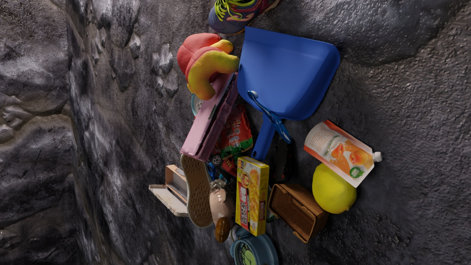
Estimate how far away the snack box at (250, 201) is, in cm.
70.6
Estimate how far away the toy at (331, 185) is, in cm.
59.3
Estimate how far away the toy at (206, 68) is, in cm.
78.7
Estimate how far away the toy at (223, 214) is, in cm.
81.5
